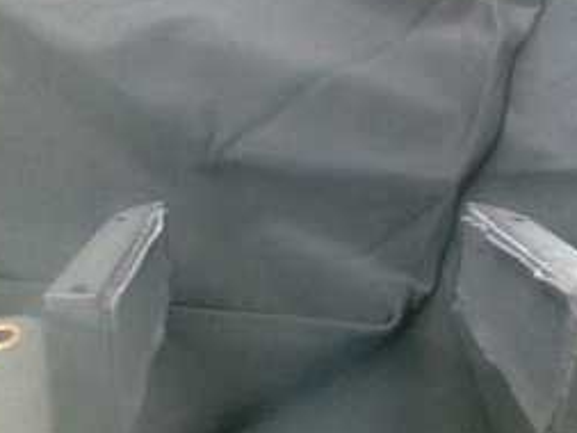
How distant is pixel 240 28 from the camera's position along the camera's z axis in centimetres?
17.6

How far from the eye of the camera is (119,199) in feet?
0.528

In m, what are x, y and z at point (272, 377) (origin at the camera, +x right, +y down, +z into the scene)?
(-0.004, 0.040, 0.125)

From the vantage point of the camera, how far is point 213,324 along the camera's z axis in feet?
0.431

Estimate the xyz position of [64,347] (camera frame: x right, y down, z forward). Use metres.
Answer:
(-0.028, 0.017, 0.062)

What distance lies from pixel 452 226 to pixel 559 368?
7.4cm

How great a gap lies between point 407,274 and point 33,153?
12.8cm

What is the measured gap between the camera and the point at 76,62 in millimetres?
168

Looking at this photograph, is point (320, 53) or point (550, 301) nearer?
point (550, 301)

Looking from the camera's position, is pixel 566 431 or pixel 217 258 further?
pixel 217 258

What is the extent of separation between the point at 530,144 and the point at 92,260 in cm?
13.3

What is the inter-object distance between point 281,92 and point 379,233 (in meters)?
0.059

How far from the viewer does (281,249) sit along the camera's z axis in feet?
0.464

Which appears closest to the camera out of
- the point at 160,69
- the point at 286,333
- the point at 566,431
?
the point at 566,431

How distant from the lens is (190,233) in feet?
0.497

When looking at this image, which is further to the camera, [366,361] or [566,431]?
[366,361]

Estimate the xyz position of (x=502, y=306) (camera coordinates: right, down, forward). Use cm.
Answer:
(3.7, 1.5, 8.7)

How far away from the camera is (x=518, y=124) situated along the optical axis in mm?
161

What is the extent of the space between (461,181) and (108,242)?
0.348ft

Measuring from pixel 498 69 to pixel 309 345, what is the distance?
0.114 m

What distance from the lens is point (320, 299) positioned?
0.132 m

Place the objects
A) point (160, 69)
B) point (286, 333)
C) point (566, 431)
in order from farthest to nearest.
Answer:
point (160, 69), point (286, 333), point (566, 431)

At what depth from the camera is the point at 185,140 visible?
6.37 inches
